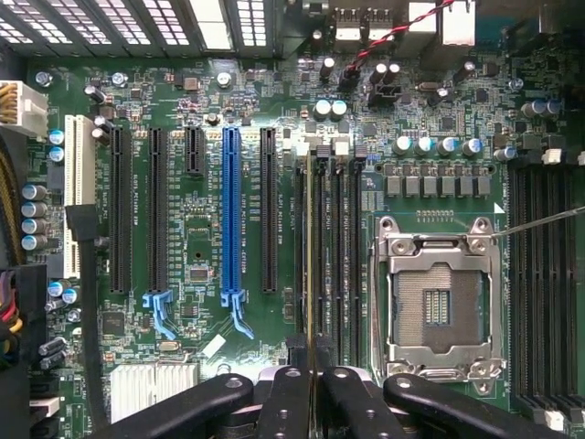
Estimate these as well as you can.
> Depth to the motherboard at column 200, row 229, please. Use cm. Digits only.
20.2
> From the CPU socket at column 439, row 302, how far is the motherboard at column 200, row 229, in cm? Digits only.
14.1
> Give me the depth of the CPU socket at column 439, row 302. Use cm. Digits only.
20.3
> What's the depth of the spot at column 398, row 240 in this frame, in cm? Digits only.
20.2
